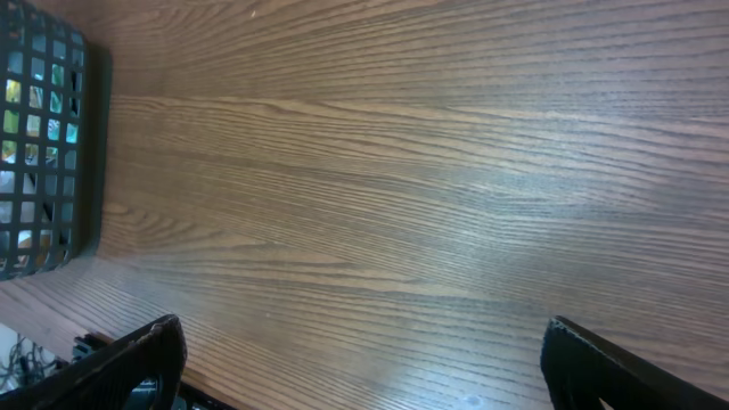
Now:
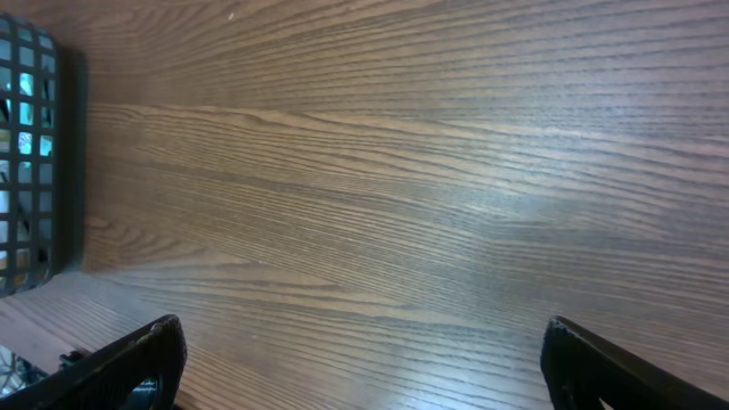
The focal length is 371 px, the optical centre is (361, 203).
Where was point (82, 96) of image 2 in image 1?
[107, 89]
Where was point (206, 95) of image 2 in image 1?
[228, 86]
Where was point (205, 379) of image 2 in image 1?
[217, 358]
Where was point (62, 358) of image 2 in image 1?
[76, 340]
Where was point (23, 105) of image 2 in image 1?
[53, 94]
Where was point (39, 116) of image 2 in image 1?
[67, 105]
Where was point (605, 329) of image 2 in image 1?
[602, 297]
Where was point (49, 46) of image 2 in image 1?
[79, 41]
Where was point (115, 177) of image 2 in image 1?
[136, 165]
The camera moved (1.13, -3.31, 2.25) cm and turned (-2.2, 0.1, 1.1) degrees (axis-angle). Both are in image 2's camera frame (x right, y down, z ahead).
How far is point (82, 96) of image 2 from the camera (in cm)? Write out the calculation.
Same point in image 1: (107, 89)
Lens distortion: small
Without the rotation = (107, 89) rotated by (2.2, -0.1, -1.1) degrees = (101, 78)
Shift in x = 101 − 82 = 19 px
Pixels from centre = 101 − 361 = -260 px
Depth = (focal length × move right − pixels from centre × move ahead) / shift = (371 × 1.13 − (-260) × 2.25) / 19 = (419.23 − (-585)) / 19 = 1004.23 / 19 = 52.9 cm
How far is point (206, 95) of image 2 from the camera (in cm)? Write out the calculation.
Same point in image 1: (228, 86)
Lens distortion: small
Without the rotation = (228, 86) rotated by (2.2, -0.1, -1.1) degrees = (223, 73)
Shift in y = 73 − 95 = -22 px
Pixels from centre = 73 − 203 = -130 px
Depth = (focal length × move down − pixels from centre × move ahead) / shift = (371 × (-3.31) − (-130) × 2.25) / (-22) = (-1228.01 − (-292.5)) / (-22) = -935.51 / (-22) = 42.5 cm
